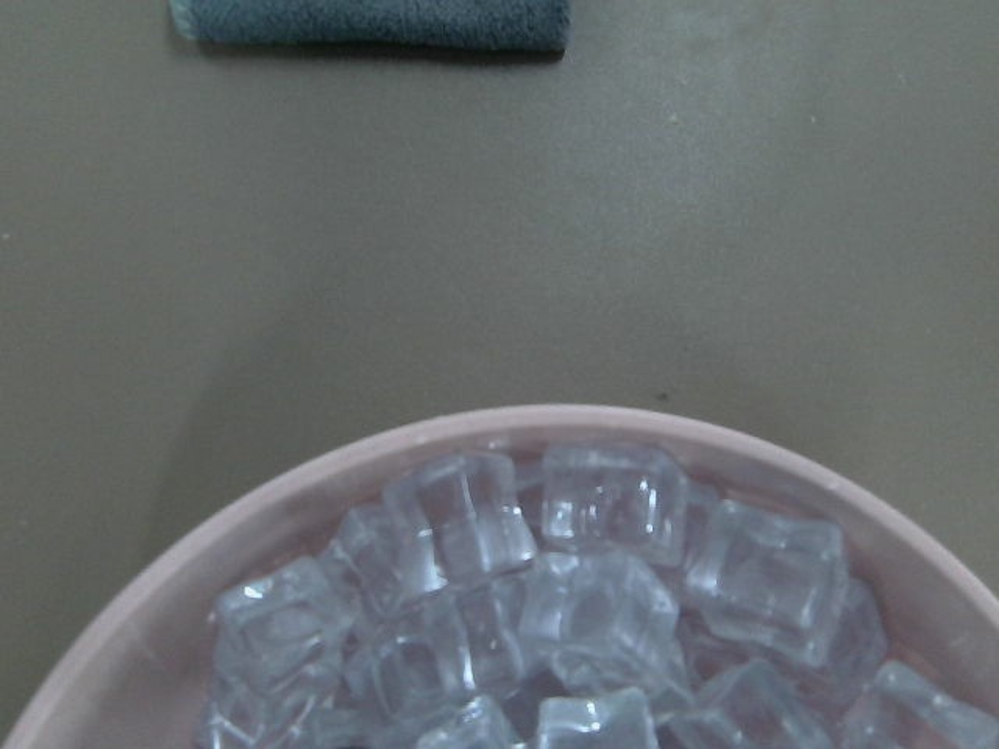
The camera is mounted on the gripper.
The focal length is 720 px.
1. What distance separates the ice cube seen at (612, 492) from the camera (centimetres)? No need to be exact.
15 cm
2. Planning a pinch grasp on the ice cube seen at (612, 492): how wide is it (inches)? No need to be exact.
1 in
